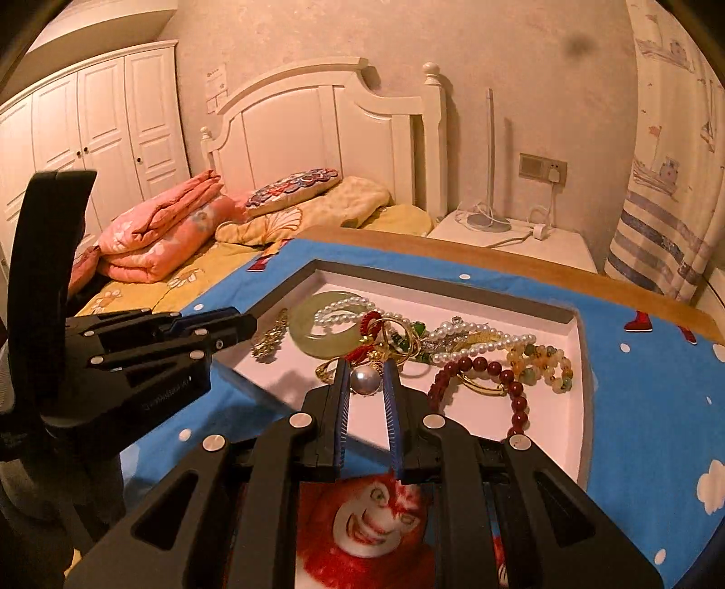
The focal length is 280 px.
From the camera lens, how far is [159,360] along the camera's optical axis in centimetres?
9.8

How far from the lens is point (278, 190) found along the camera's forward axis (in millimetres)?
870

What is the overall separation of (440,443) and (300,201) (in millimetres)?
937

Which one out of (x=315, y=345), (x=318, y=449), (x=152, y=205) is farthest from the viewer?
(x=152, y=205)

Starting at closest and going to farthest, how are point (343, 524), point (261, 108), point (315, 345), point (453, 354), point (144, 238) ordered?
point (343, 524), point (453, 354), point (315, 345), point (144, 238), point (261, 108)

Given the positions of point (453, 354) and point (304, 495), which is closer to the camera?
point (304, 495)

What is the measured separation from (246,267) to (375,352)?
0.270 m

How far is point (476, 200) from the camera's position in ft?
3.060

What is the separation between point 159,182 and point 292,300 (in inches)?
84.12

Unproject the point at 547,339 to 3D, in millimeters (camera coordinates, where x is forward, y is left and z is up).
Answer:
(219, -170, -37)

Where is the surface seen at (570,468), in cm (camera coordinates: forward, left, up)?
(11.5, -12.9, -10.6)

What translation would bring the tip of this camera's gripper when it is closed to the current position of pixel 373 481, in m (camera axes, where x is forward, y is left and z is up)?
(0.015, -0.004, -0.074)

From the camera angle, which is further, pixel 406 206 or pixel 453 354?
pixel 406 206

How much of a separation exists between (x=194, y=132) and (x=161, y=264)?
1436 mm

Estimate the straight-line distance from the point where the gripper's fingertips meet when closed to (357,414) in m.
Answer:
0.073

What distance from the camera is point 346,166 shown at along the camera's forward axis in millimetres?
1090

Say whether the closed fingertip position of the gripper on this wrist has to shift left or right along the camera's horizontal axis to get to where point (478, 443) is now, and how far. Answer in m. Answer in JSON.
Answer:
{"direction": "right", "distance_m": 0.031}

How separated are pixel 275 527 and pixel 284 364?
0.658 ft

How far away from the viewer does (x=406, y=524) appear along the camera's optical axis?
0.118 meters

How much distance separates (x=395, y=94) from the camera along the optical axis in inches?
33.44

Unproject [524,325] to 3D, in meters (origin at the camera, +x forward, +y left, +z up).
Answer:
(0.234, -0.152, -0.025)

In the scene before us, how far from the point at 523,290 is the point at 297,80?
1.248 m

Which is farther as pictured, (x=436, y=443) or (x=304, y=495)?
(x=304, y=495)

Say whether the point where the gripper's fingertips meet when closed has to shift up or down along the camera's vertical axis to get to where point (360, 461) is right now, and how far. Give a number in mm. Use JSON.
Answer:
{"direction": "down", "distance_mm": 66}

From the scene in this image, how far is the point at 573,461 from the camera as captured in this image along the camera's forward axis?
0.377 feet

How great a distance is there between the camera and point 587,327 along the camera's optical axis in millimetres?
220

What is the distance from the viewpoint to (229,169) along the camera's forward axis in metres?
1.453
